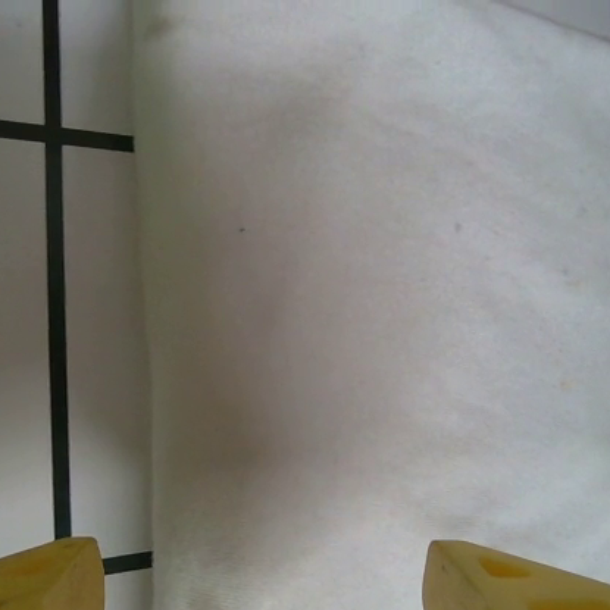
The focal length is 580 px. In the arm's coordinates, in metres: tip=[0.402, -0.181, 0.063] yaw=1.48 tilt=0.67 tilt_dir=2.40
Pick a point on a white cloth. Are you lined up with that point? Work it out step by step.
White cloth: at (435, 219)
Spot straight below the gripper: (169, 508)
Offset right in the picture ≈ 0.080 m
Offset up in the picture ≈ 0.079 m
Picture right, in the arm's axes = (cos(yaw), sin(yaw)) = (cos(1.48), sin(1.48)) = (0.091, 0.996)
Picture up, in the arm's axes = (-sin(yaw), cos(yaw)) = (-0.996, 0.091)
Move = offset right * picture right + offset up * picture up = 0.080 * (0.091, 0.996) + 0.079 * (-0.996, 0.091) = (-0.071, 0.087) m
Target = tip + move = (0.402, -0.181) + (-0.071, 0.087) = (0.331, -0.094) m
Distance to move = sqrt((-0.071)^2 + 0.087^2) = 0.112 m
Lined up (within 0.02 m)? 0.112 >= 0.02, so no
